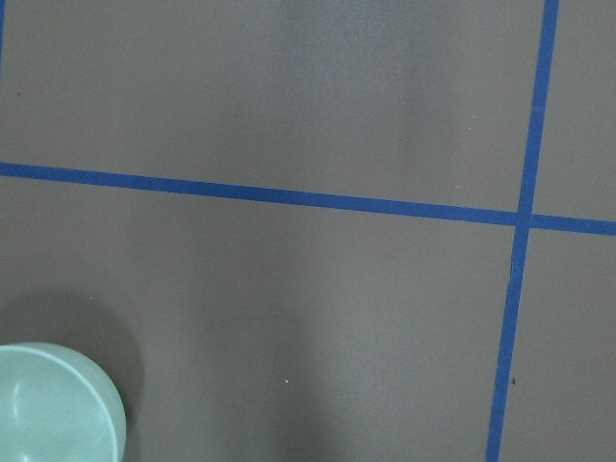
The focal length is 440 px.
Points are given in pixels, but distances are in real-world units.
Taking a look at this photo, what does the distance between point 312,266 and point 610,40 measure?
0.878ft

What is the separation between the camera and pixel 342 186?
0.325 metres

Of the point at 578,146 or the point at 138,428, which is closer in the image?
the point at 578,146

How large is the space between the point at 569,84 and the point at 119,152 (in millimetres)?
329

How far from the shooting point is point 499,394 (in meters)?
0.330

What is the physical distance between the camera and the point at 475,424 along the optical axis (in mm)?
333

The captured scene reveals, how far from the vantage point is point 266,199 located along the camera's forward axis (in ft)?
1.072

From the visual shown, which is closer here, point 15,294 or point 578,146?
point 578,146

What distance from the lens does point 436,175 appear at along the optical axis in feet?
1.056

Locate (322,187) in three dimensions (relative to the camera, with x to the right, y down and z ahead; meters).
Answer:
(0.011, -0.031, 0.325)

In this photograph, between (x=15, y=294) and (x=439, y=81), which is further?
(x=15, y=294)

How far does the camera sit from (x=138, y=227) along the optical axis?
1.089ft

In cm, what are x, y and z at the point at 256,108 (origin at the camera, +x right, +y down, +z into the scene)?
(-3.8, -8.8, 32.3)

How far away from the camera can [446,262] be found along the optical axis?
0.325 metres

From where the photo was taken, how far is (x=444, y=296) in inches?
12.88

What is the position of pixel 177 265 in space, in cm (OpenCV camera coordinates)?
(-9.8, 2.7, 33.2)

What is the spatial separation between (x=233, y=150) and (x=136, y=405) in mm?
209

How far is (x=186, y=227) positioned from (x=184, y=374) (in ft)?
0.368

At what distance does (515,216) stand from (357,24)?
0.588 feet

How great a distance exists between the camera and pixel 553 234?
12.68 inches

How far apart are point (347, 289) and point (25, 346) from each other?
0.727 feet
